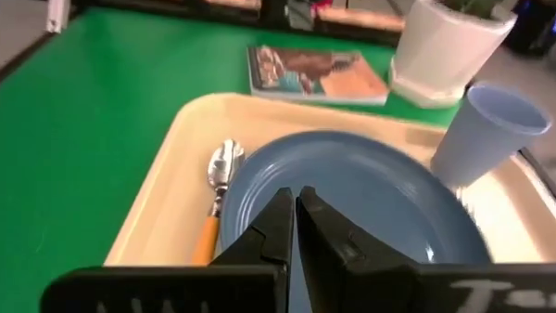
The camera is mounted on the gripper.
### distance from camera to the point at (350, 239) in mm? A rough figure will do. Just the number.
69

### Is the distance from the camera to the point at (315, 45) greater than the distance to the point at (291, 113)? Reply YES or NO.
YES

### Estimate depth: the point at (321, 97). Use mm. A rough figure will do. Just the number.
446

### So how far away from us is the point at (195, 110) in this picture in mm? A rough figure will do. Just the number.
380

